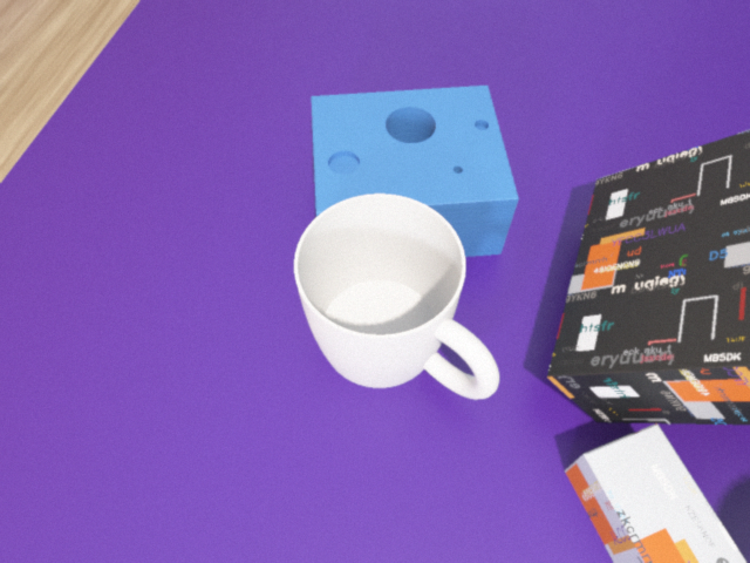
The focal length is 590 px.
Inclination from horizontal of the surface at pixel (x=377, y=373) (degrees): 84°
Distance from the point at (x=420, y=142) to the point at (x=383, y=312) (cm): 9cm
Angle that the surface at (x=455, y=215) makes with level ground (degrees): 90°
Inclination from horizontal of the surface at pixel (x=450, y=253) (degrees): 89°
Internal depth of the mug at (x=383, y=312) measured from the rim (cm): 6cm
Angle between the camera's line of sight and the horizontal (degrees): 59°
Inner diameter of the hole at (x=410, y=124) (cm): 3cm
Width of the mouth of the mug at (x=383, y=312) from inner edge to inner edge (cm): 7cm
